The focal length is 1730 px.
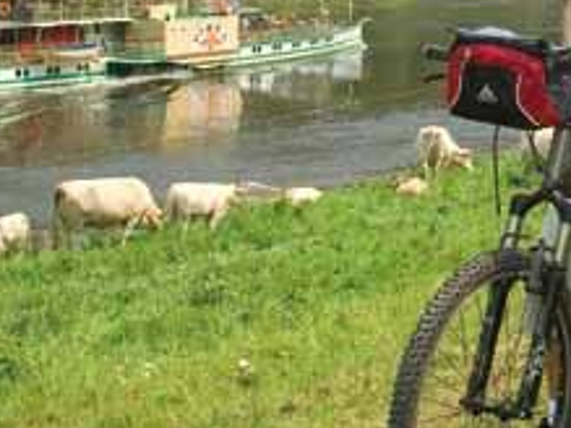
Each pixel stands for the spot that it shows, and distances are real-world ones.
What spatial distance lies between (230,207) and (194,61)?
96.5 feet

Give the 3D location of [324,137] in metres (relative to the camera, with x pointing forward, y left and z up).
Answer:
(33.19, -0.74, 1.46)

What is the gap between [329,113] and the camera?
122 feet

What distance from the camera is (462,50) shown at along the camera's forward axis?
449cm

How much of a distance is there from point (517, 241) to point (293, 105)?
3502cm

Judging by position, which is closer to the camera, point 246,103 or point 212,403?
point 212,403

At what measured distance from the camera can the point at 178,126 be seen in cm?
3684

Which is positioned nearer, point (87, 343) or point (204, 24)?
point (87, 343)

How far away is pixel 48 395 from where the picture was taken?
8478 millimetres

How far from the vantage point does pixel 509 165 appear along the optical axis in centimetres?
2143

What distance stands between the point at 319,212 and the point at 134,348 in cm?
900

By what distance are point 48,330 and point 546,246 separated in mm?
8684

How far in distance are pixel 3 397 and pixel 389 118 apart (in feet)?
87.3

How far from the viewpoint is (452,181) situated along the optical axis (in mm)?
21450

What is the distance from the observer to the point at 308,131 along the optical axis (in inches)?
1348

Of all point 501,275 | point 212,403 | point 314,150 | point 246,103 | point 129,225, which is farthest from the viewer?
point 246,103

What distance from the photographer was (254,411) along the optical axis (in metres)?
6.49

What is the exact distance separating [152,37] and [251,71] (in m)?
2.90

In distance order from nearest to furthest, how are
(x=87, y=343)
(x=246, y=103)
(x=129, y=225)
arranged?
(x=87, y=343), (x=129, y=225), (x=246, y=103)

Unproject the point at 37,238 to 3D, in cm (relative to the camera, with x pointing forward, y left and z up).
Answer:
(2134, 288, -28)

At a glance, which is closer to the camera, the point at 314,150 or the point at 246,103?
the point at 314,150

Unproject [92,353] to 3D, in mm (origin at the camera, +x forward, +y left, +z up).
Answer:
(10607, 1112, -816)

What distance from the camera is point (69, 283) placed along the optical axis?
51.8 ft
